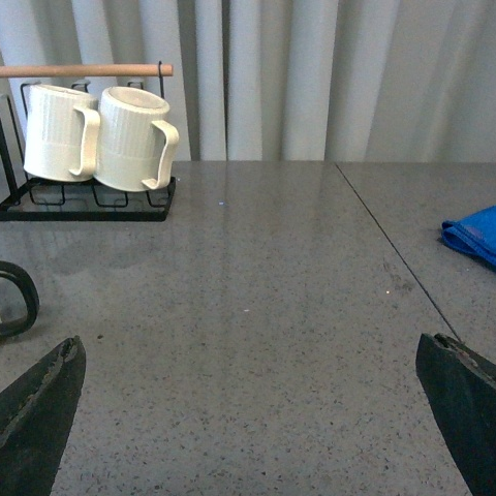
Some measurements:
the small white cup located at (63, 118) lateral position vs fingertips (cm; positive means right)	-16.6
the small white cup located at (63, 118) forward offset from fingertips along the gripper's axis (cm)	39.2
